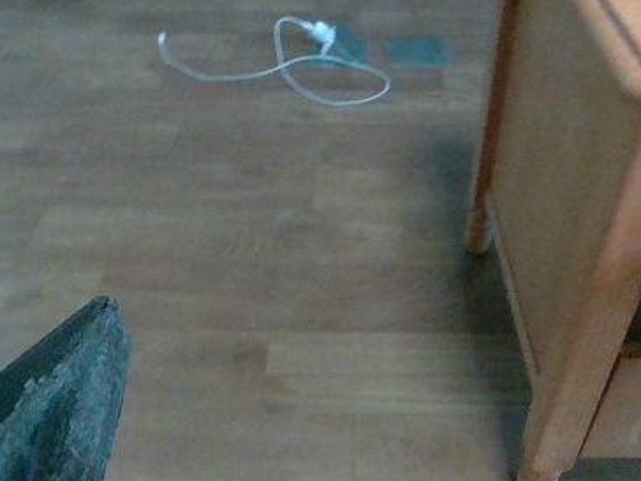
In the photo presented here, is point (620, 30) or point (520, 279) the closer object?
point (620, 30)

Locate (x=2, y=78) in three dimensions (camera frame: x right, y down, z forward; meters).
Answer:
(-0.617, -0.315, 1.350)

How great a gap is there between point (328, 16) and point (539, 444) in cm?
112.9

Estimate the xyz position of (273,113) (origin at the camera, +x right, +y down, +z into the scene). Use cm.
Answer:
(-8.3, -22.7, 124.6)

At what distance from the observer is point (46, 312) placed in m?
0.928

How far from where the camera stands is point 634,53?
36.0 cm

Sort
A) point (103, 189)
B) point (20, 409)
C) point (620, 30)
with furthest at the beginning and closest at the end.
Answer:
point (103, 189) > point (620, 30) > point (20, 409)

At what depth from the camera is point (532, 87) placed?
635mm

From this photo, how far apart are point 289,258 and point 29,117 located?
0.598 m

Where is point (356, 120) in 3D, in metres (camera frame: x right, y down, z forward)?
(0.064, -0.212, 1.229)

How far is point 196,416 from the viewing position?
812 mm

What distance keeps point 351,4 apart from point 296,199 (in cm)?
68.3

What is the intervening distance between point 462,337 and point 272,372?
0.780 feet

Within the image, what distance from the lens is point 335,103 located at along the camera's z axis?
127.2 cm

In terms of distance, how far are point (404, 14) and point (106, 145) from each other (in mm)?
723

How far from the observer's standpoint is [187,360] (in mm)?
869

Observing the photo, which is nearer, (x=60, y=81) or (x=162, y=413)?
(x=162, y=413)

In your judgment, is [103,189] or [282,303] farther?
[103,189]

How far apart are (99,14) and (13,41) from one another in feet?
0.634

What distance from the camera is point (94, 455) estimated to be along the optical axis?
0.312ft

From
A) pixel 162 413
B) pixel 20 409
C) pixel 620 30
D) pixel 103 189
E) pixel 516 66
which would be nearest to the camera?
pixel 20 409

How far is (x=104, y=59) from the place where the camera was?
140.2 cm

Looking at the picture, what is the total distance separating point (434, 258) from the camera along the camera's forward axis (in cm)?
98.4
